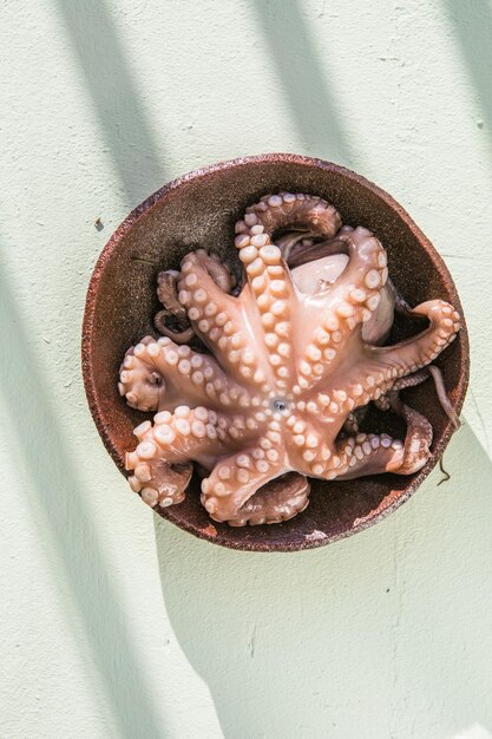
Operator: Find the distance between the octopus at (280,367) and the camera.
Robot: Looking through the camera, the octopus at (280,367) is about 80.1 centimeters away.
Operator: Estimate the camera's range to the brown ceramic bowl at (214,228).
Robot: From the viewpoint of this photo, the brown ceramic bowl at (214,228) is 86.1 centimeters away.
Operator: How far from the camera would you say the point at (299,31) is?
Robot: The point at (299,31) appears at a camera distance of 90.6 centimeters.
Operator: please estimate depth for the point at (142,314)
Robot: Judging by eye, the point at (142,314) is 86.2 centimeters from the camera.
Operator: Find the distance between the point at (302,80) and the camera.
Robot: In camera coordinates, the point at (302,80) has a depth of 90.7 centimeters.
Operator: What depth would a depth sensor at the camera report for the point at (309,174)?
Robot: The camera sees the point at (309,174) at a depth of 83.5 centimeters.
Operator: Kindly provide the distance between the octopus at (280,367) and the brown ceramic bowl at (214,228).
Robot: The real-world distance between the octopus at (280,367) and the brown ceramic bowl at (214,228) is approximately 11.0 centimeters.
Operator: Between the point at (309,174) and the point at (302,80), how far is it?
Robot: The point at (302,80) and the point at (309,174) sit about 9.9 centimeters from each other.
